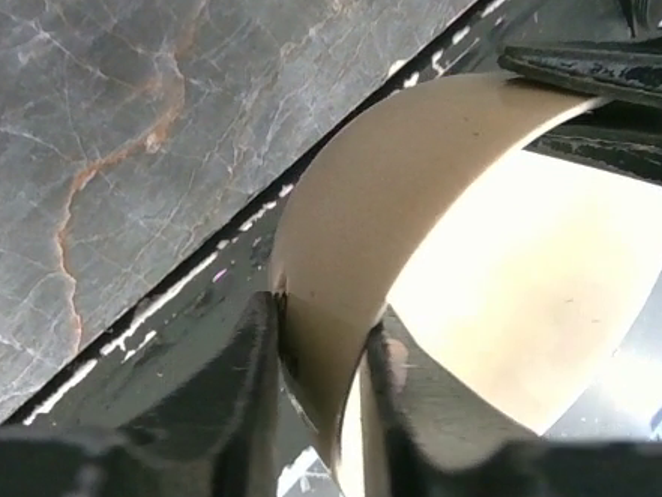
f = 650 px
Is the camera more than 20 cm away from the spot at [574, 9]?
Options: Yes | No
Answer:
Yes
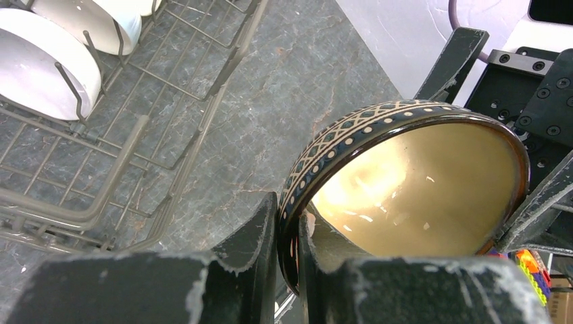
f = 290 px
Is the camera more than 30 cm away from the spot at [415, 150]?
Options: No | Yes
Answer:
No
